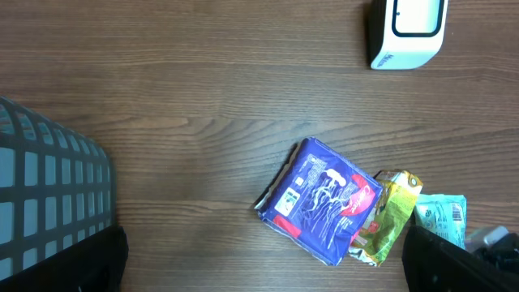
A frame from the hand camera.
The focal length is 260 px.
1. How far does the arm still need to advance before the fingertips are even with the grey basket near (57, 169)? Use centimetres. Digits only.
12.9
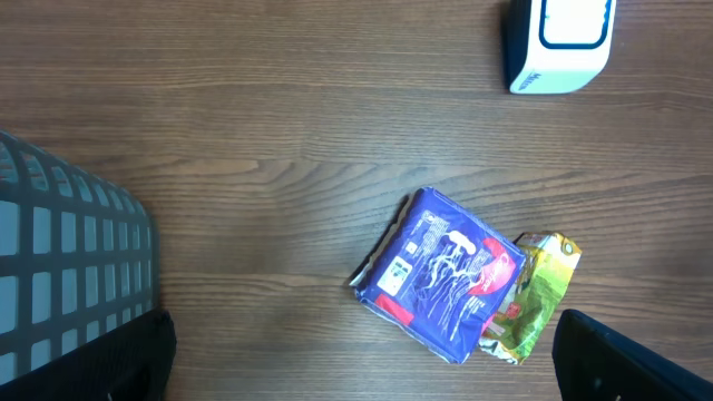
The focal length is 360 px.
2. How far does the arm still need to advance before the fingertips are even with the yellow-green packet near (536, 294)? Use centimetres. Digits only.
20.4
